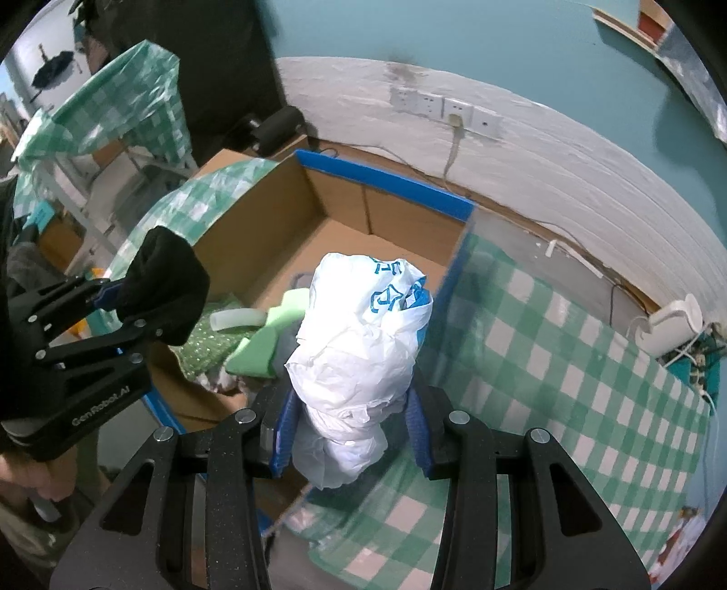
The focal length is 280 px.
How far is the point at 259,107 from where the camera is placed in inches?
33.79

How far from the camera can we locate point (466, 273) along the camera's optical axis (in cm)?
30.3

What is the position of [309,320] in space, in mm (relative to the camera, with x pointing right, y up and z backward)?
(-14, -9, -92)

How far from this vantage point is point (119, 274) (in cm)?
39.3

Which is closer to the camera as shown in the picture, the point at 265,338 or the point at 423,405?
the point at 423,405

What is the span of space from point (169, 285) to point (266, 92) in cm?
106.1

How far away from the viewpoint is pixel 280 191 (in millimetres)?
315

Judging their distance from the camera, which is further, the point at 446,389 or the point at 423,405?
the point at 446,389

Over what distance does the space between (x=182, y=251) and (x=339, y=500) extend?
0.25 metres

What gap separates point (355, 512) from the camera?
0.668ft

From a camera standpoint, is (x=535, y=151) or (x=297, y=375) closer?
(x=297, y=375)

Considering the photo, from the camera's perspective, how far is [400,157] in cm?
88.9

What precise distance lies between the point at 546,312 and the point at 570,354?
61mm

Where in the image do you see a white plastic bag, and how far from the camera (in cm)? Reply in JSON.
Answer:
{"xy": [359, 359], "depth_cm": 8.0}

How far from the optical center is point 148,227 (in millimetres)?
425

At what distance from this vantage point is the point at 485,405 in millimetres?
244

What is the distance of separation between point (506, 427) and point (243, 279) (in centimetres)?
34.6

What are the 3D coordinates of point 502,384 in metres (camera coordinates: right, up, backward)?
(0.158, -0.093, -0.251)
